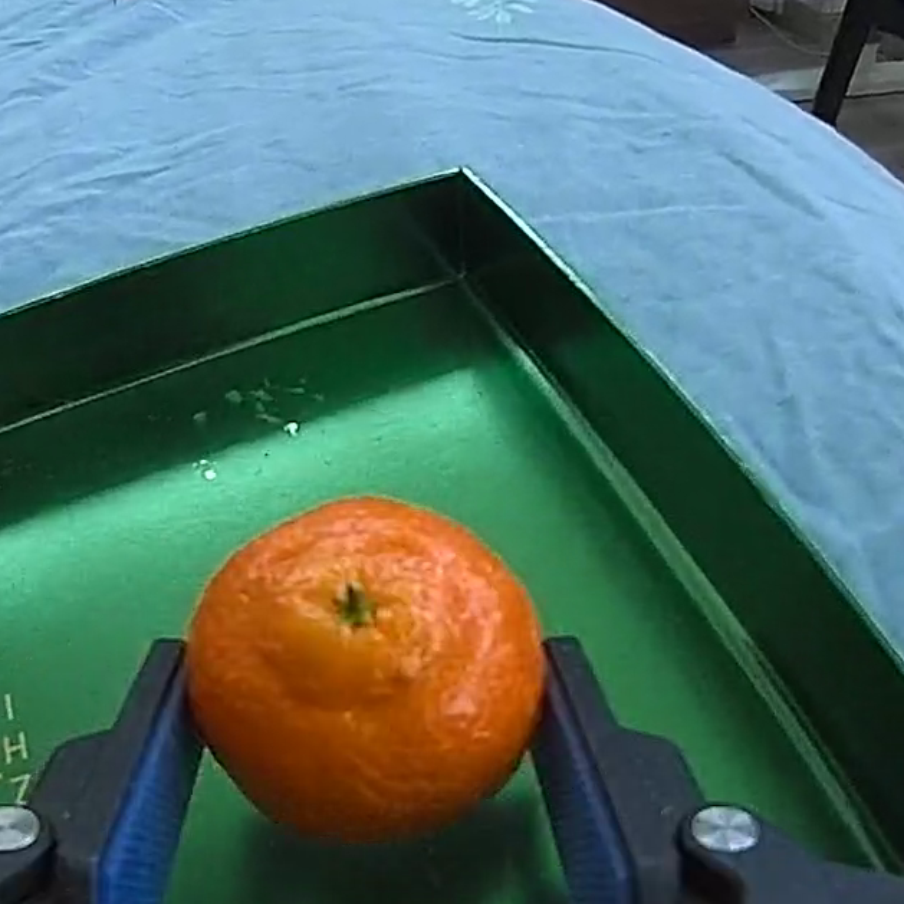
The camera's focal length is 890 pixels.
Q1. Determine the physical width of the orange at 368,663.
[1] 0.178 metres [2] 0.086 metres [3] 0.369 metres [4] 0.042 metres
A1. 4

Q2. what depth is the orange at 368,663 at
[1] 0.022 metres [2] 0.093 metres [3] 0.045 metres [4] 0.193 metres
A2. 2

